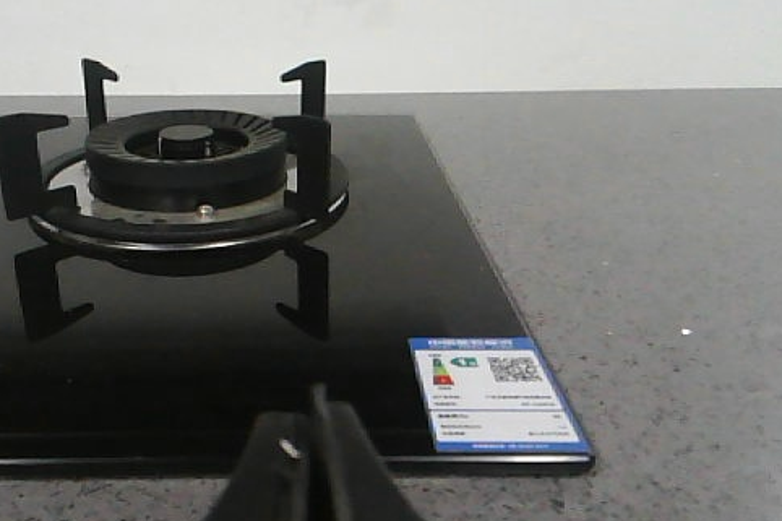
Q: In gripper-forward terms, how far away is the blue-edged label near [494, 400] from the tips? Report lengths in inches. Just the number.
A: 5.2
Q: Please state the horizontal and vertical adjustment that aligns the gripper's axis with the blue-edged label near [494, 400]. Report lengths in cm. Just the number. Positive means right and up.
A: +6.2, -6.6
